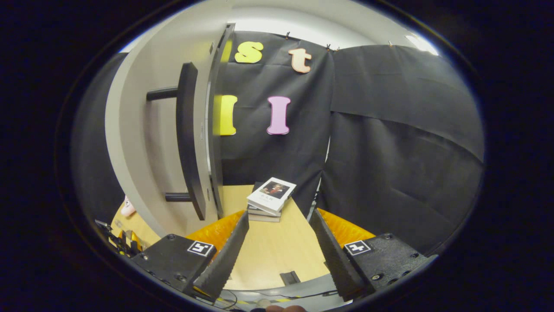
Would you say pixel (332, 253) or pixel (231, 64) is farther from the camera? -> Pixel (231, 64)
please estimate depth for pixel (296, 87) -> 0.752 m
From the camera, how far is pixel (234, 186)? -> 0.799 m
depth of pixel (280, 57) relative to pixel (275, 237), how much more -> 0.163 m
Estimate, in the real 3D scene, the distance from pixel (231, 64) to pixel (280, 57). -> 0.312 m
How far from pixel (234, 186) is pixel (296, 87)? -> 0.788 m
